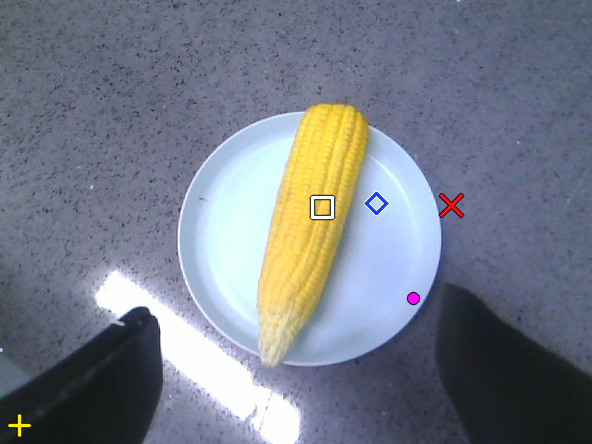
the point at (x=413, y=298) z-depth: 30.8cm
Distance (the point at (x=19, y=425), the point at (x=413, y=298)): 27.1cm
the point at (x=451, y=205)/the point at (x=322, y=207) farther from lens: the point at (x=451, y=205)
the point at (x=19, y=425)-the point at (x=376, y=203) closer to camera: the point at (x=19, y=425)
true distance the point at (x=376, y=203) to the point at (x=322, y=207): 6.3cm
